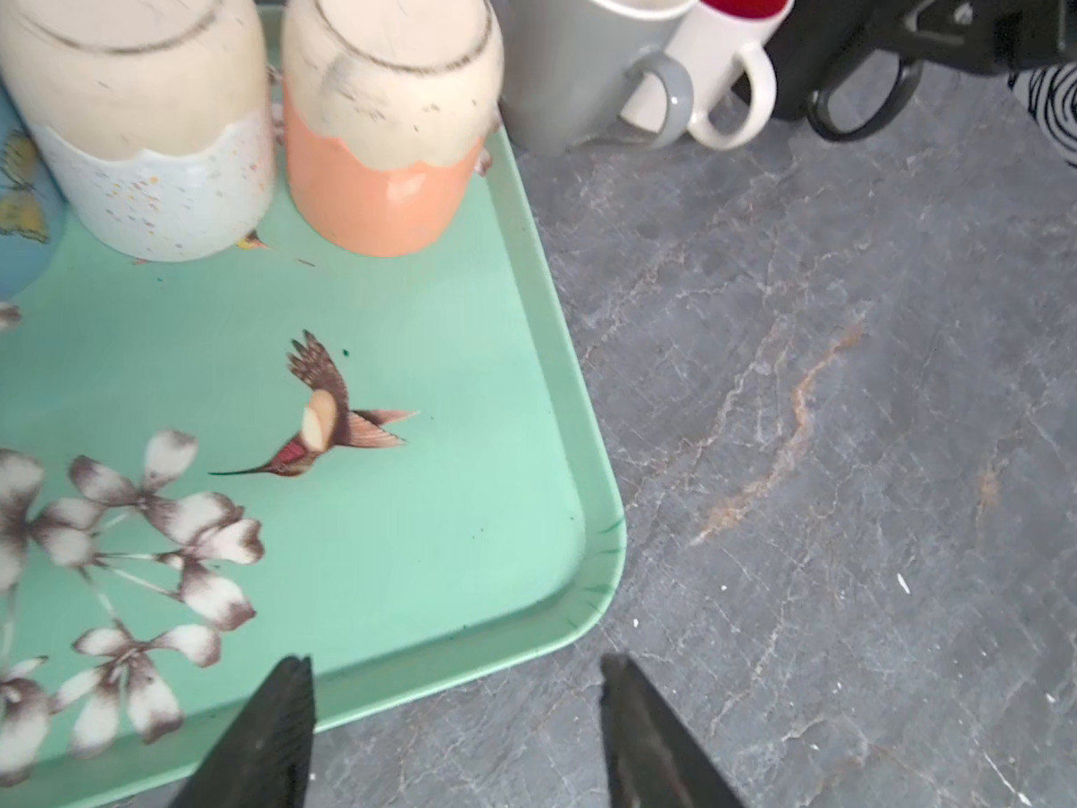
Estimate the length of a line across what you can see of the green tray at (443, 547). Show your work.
Physical span ≈ 16.5 cm
Edge pixels: (1, 332), (152, 786)
Apparent span = √((152 − 1)² + (786 − 332)²) = 478 px
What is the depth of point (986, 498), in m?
0.319
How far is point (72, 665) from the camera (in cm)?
20.3
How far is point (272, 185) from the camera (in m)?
0.277
